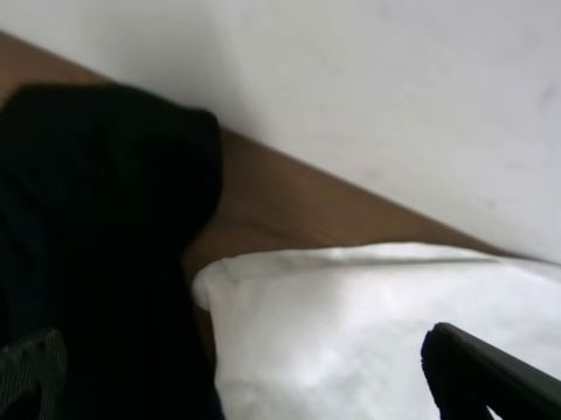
Input: If the black garment located at column 88, row 181 swapped spots with whatever lies at the centre of the frame, would the black garment located at column 88, row 181 head right or left?
1. left
2. right
Output: 2
Input: Cutting the print down the middle and keeping only the right piece, would you still have most of the black garment located at column 88, row 181?
1. no
2. yes
Output: 1
